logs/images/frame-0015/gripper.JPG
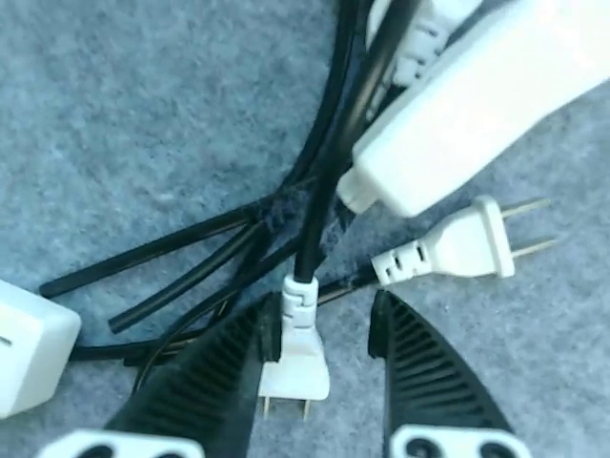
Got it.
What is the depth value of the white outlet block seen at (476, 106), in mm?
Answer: 98
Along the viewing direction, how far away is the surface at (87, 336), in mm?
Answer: 139
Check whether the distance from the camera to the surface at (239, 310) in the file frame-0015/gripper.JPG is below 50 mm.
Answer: no
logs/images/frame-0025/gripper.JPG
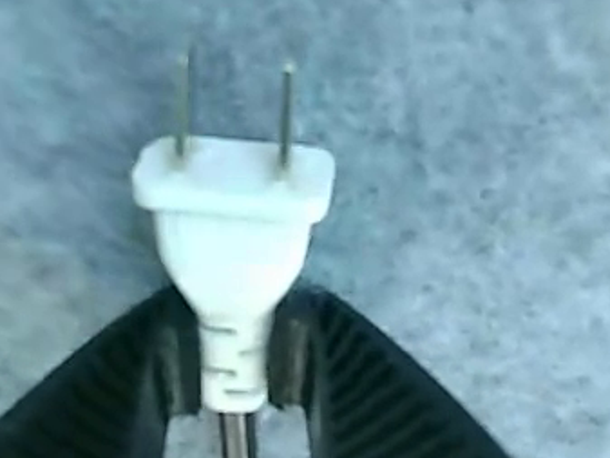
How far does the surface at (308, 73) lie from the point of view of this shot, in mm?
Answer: 99
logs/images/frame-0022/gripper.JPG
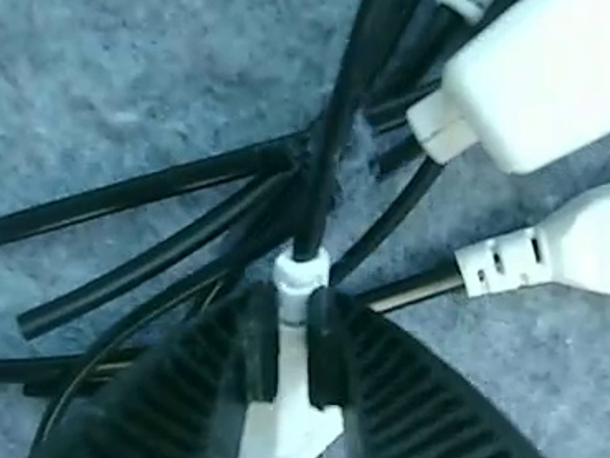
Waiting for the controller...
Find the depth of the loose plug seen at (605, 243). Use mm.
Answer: 130
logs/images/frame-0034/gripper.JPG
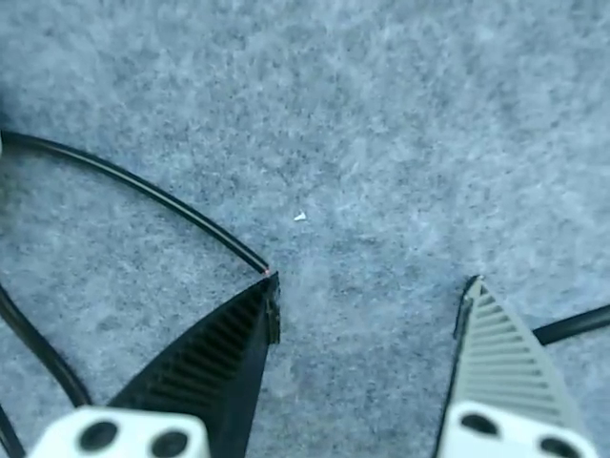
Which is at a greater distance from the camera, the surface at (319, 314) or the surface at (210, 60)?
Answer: surface at (319, 314)
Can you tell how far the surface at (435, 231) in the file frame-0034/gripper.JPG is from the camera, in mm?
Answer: 114
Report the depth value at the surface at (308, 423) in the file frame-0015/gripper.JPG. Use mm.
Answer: 140
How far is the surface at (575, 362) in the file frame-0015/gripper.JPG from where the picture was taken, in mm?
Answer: 136
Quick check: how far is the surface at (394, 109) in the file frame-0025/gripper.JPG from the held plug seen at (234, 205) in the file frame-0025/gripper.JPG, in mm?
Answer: 24
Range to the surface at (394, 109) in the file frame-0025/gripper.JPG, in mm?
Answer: 101
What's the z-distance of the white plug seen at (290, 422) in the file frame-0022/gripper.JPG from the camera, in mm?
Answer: 129
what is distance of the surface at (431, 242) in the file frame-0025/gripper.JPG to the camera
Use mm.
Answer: 111
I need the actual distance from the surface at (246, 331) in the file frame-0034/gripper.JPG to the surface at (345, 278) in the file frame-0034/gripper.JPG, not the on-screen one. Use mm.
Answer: 32
